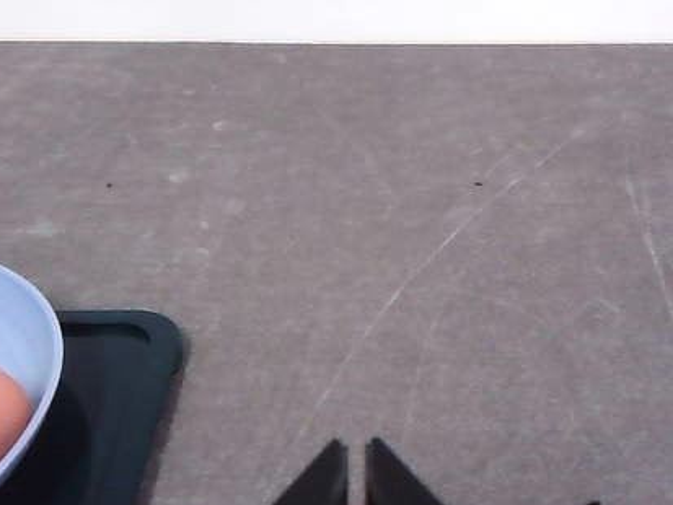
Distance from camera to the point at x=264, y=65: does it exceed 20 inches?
Yes.
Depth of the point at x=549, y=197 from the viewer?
About 17.5 inches.
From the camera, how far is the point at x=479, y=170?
About 18.8 inches.
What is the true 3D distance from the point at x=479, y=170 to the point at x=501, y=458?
About 9.7 inches.
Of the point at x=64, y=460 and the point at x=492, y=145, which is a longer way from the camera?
The point at x=492, y=145.
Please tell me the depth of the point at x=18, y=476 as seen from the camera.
About 10.2 inches.
